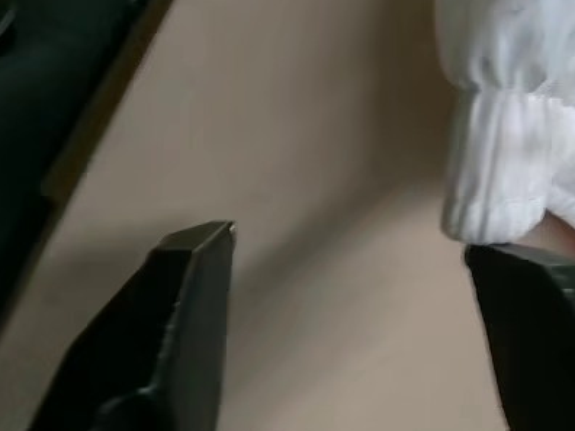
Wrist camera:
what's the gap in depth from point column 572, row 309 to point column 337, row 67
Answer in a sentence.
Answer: Point column 337, row 67 is more remote from the camera than point column 572, row 309 by 5.4 centimeters.
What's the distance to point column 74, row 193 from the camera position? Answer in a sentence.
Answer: From the lens, point column 74, row 193 is about 11.0 centimeters away.
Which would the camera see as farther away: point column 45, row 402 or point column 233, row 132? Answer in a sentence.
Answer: Comparing point column 45, row 402 with point column 233, row 132, the object at greater depth is point column 233, row 132.
